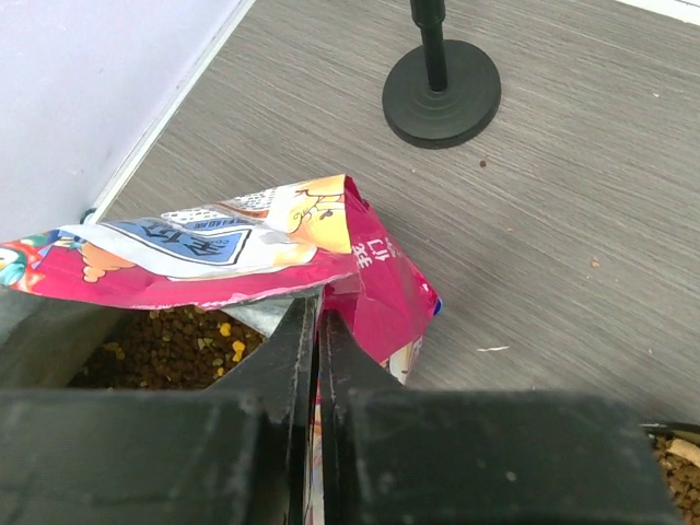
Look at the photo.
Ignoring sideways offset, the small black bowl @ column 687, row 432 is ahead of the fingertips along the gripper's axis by 2.3cm.
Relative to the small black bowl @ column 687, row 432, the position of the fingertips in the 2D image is higher.
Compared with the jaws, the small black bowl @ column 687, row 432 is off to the right.
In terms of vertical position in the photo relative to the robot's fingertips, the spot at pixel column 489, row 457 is further down.
